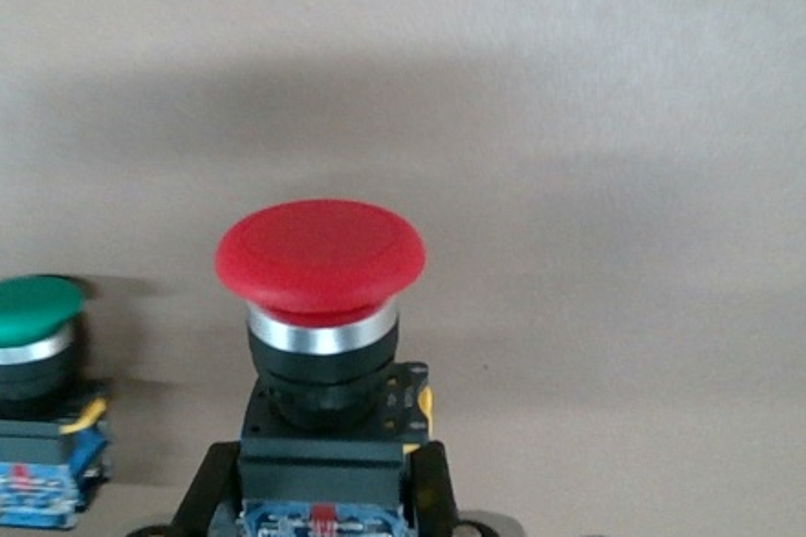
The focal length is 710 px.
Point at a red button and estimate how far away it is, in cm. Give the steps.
Position in the image: (317, 263)
Edge pixels: (215, 263), (424, 263)
Apparent size = 424 - 215 = 209 px
Real size ≈ 4.1 cm
Distance = focal length · real size / apparent size = 710 · 4.1 / 209 = 13.9 cm
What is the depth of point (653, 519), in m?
0.239
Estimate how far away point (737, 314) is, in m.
0.220
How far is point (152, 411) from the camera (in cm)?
25.1
